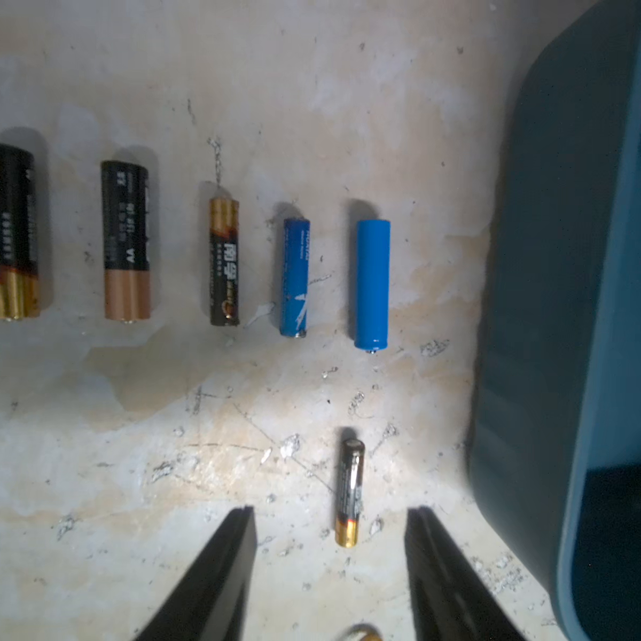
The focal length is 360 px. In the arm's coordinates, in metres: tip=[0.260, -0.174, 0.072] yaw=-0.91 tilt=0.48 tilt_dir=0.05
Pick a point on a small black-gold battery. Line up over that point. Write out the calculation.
Small black-gold battery: pixel (351, 487)
Spot straight below the gripper: (300, 435)
Error right in the image ≈ 0.020 m
Error up in the image ≈ -0.020 m
Image right, in the arm's axes = (cos(yaw), sin(yaw)) = (cos(-0.91), sin(-0.91)) = (0.614, -0.790)
Image up, in the arm's axes = (-sin(yaw), cos(yaw)) = (0.790, 0.614)
Move = error right · image right + error up · image up = 0.020 · (0.614, -0.790) + (-0.020) · (0.790, 0.614) = (-0.004, -0.028) m
Target = tip + move = (0.260, -0.174) + (-0.004, -0.028) = (0.256, -0.202) m
Distance to move = √((-0.004)² + (-0.028)²) = 0.028 m
Lined up before moving (within 0.02 m)? 0.028 ≥ 0.02, so no
